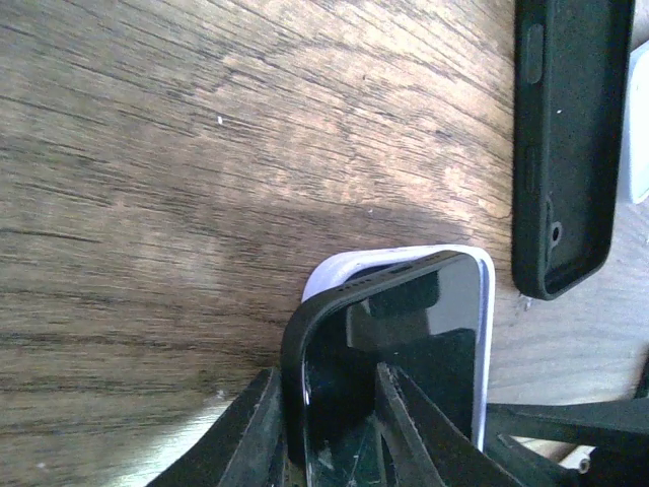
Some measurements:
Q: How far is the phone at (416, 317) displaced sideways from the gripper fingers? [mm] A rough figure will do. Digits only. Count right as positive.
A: +23
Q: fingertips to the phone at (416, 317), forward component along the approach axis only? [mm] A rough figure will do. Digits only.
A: 17
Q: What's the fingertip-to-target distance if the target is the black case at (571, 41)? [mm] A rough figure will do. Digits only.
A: 168
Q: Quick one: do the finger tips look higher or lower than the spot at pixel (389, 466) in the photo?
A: higher
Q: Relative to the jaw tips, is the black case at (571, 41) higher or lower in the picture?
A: higher
